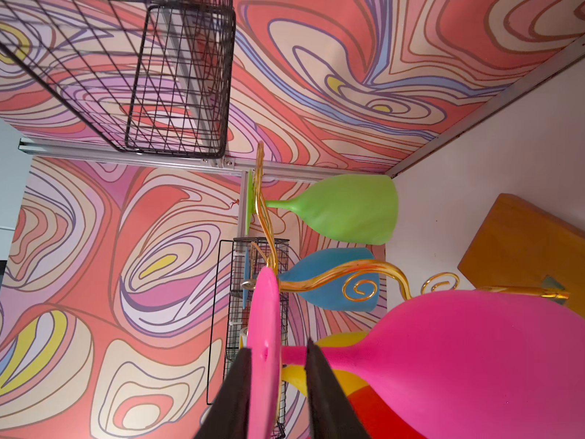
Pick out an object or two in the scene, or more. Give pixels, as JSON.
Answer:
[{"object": "pink wine glass", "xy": [489, 360]}]

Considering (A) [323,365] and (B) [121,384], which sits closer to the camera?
(A) [323,365]

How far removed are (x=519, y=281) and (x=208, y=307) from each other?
0.584 metres

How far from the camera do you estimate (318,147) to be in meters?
0.598

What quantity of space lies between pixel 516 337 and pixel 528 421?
0.102ft

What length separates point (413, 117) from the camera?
46.7 cm

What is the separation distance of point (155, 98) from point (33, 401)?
0.686 m

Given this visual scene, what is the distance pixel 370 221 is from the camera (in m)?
0.274

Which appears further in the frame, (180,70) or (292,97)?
(292,97)

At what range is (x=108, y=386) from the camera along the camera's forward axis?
0.543 metres

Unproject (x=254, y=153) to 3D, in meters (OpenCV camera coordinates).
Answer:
(-0.102, -0.161, 0.635)

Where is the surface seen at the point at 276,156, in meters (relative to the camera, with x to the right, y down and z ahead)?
(-0.046, -0.156, 0.650)

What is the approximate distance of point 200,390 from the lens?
0.577 m

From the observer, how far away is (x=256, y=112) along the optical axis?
480 mm

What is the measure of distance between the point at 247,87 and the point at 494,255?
0.436 metres

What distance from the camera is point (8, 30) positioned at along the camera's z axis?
1.047ft

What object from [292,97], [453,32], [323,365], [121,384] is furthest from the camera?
[121,384]

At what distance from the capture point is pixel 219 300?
2.023 ft
